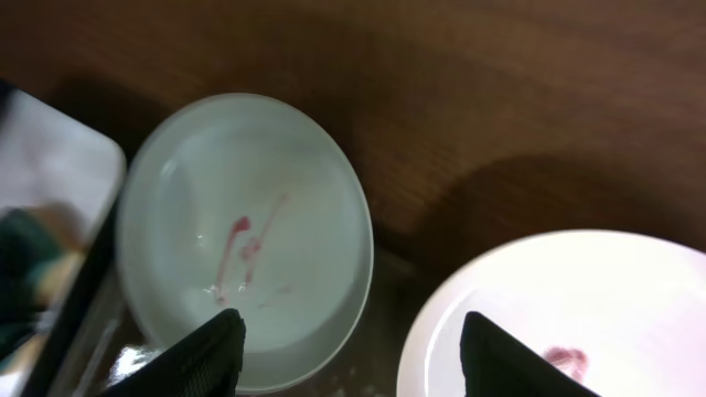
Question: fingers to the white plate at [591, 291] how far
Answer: 6.2in

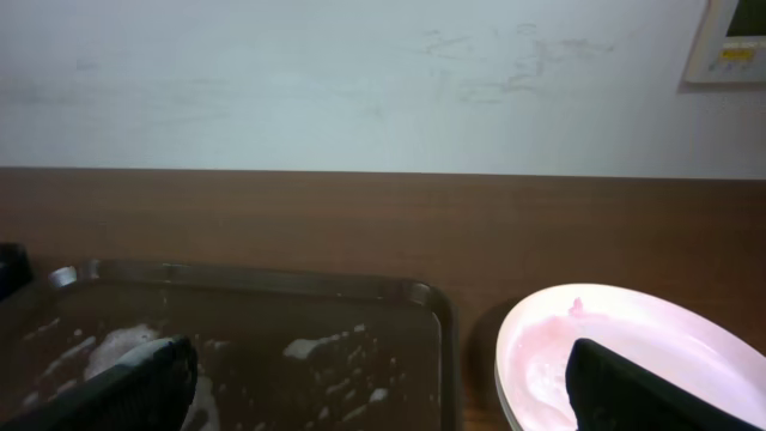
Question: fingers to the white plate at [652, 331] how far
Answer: 12.3in

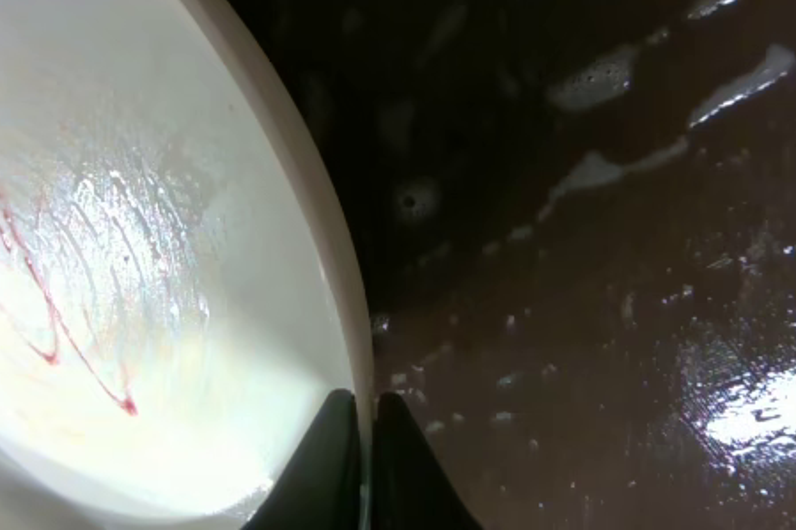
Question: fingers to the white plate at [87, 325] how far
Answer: 2.8in

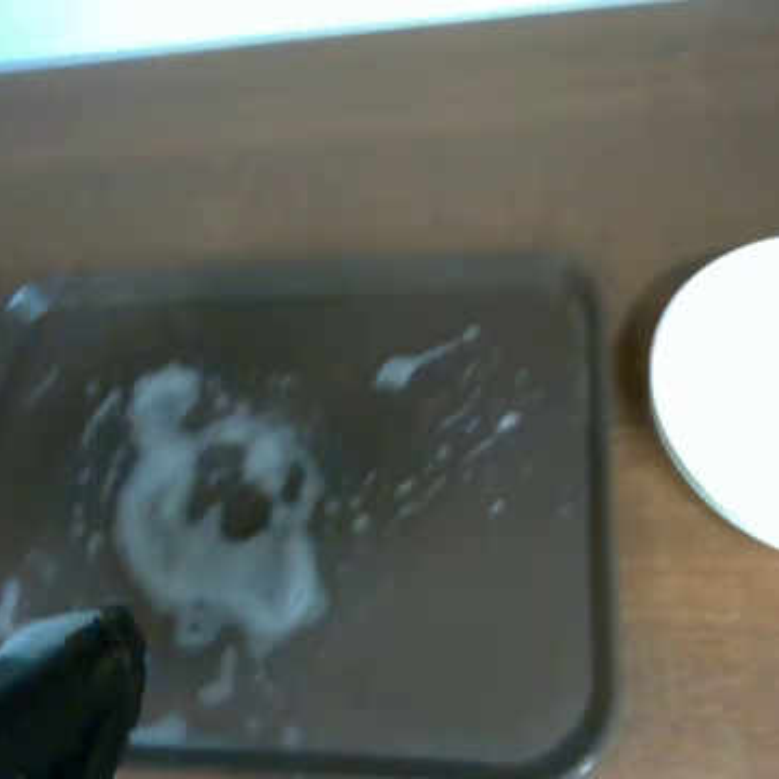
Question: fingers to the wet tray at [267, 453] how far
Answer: 13.2in

